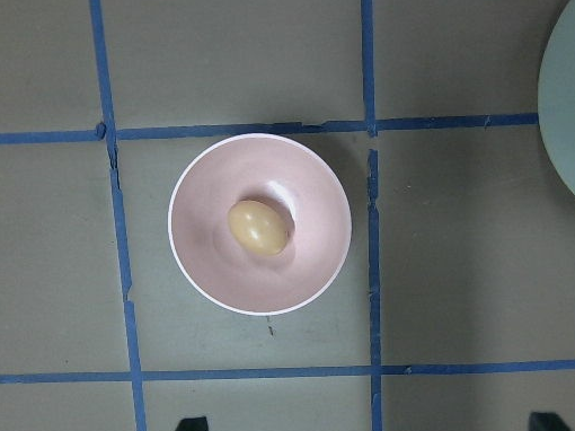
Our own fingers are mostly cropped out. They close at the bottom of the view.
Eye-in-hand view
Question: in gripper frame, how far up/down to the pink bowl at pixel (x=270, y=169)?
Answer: 8.9 cm up

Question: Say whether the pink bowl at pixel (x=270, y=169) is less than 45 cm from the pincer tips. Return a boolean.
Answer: true

